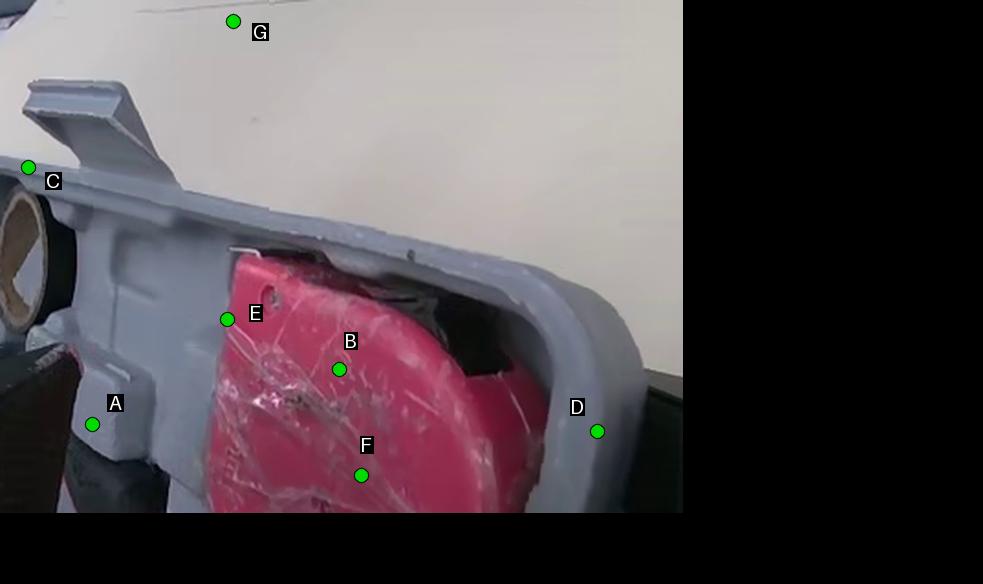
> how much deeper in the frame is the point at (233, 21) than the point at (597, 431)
The point at (233, 21) sits 31.6cm further back.
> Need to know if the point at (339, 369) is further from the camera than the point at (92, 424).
no
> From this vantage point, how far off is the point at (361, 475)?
Somewhere near 8.7cm.
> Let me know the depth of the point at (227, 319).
Roughly 11.1cm.
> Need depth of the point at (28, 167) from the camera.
The depth is 17.5cm.
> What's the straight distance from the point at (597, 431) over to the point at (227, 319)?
Close to 5.9cm.
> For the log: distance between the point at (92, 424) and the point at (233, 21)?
approx 28.5cm
